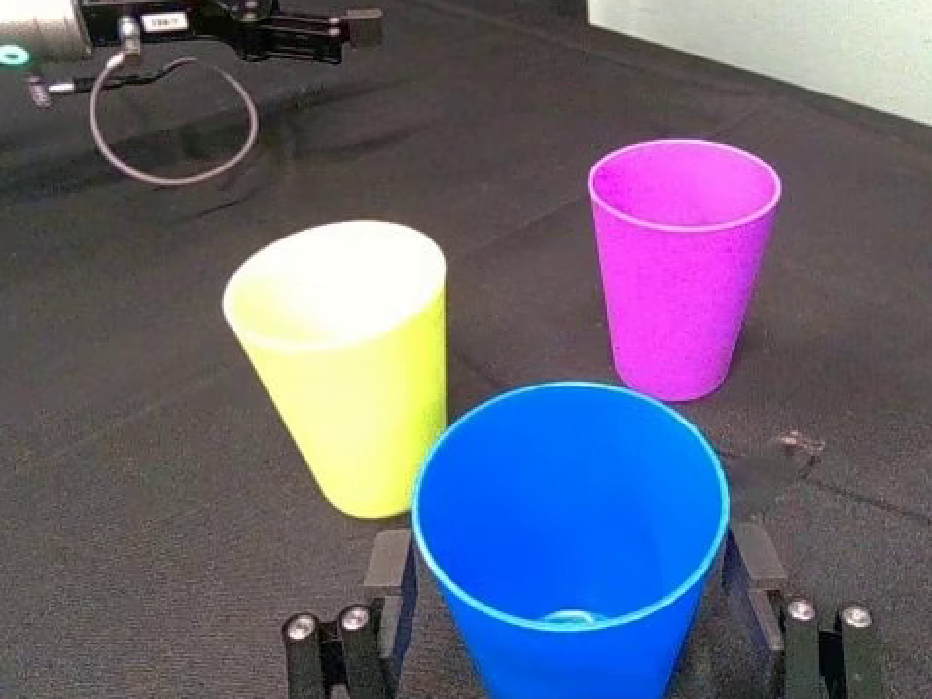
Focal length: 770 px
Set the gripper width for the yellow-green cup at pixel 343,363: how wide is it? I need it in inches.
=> 2.1
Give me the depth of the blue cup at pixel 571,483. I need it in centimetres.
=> 18.6
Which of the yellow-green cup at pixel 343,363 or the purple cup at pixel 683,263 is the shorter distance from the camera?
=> yellow-green cup
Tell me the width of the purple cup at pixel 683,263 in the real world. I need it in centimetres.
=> 5.3
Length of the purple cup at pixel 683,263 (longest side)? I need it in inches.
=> 3.8
